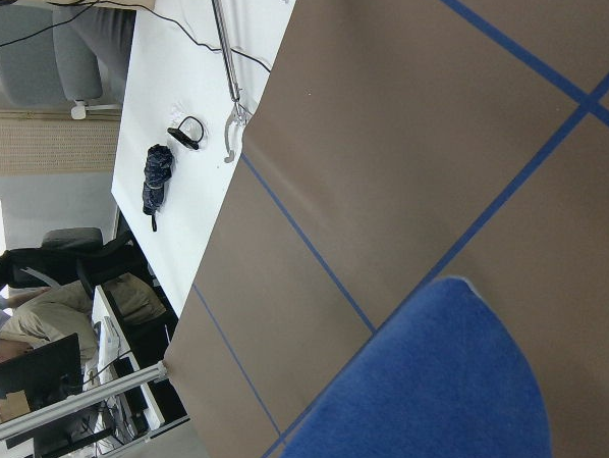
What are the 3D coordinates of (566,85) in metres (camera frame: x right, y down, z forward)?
(0.240, -0.131, 0.430)

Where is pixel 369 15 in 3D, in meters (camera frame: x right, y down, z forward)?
(0.079, -0.261, 0.579)

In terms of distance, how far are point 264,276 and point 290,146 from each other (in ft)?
0.86

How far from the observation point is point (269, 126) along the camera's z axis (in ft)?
2.54

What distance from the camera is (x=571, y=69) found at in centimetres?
42.5

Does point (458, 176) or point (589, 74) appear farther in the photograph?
point (458, 176)

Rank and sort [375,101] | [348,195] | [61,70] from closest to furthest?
1. [375,101]
2. [348,195]
3. [61,70]

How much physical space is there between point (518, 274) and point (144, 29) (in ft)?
3.83

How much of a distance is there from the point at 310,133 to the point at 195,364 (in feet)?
2.48

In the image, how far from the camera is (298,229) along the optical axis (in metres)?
0.77

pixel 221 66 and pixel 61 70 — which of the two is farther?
pixel 61 70

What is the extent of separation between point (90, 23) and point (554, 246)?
1.44 m

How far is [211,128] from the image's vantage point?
1107 mm

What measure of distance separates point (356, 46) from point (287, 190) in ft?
0.84

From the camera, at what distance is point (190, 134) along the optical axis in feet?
3.90

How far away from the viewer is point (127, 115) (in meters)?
1.47

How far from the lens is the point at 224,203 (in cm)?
92.9

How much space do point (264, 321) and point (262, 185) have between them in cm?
26.9

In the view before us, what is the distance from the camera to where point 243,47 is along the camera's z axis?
951mm

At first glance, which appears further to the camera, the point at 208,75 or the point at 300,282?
the point at 208,75

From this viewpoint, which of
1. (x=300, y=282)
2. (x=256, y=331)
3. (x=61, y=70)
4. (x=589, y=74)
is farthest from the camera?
(x=61, y=70)

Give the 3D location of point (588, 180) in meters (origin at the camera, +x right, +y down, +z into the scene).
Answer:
(0.261, -0.045, 0.432)

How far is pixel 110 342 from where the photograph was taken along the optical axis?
2044mm
